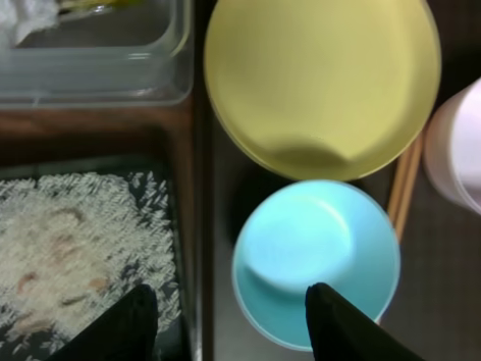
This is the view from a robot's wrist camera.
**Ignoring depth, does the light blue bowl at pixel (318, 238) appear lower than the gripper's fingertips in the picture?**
no

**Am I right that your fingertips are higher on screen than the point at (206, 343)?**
yes

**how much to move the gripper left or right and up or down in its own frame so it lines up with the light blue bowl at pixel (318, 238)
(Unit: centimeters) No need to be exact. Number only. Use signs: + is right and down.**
7, 9

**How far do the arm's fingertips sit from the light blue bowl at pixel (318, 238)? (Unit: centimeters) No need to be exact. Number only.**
19

